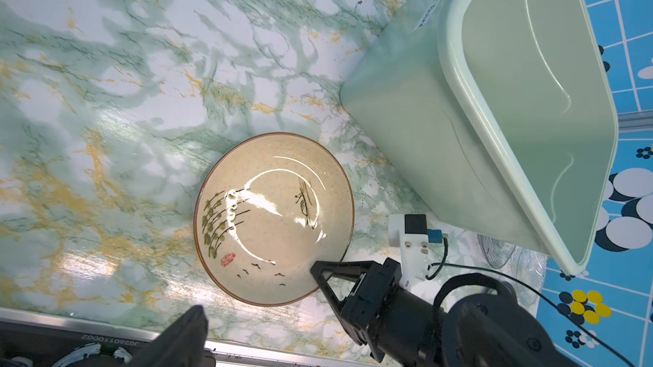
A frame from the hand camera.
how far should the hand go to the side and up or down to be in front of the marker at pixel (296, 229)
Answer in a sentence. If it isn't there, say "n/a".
n/a
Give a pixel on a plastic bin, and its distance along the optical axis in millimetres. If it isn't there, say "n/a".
(444, 124), 246 mm
